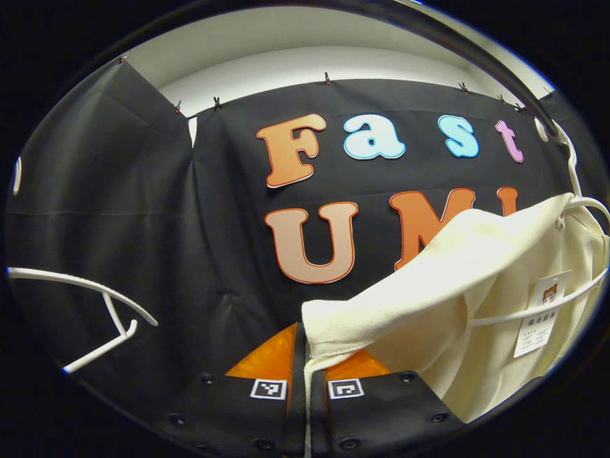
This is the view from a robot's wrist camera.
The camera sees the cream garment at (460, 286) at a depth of 93 millimeters.
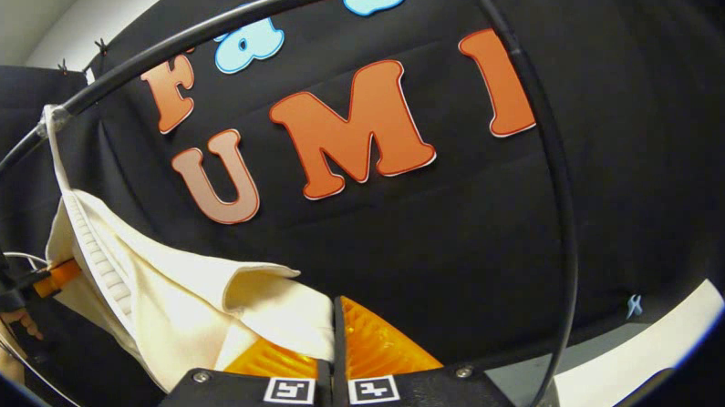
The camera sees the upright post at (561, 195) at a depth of 253 millimeters.
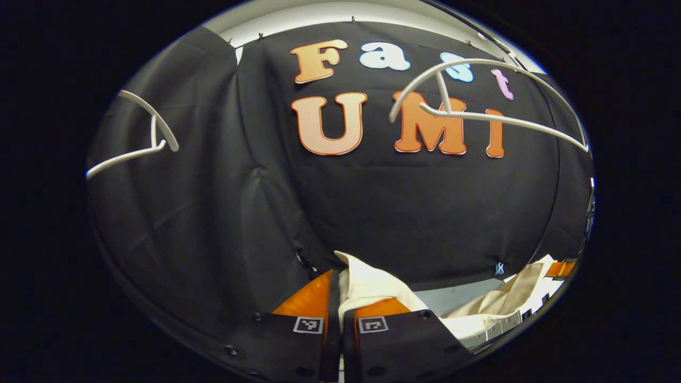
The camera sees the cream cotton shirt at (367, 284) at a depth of 90 millimeters.
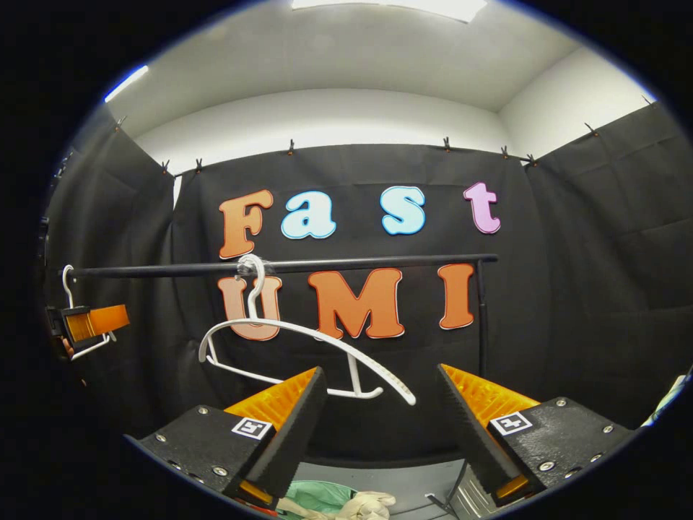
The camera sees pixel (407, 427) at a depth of 825 millimeters.
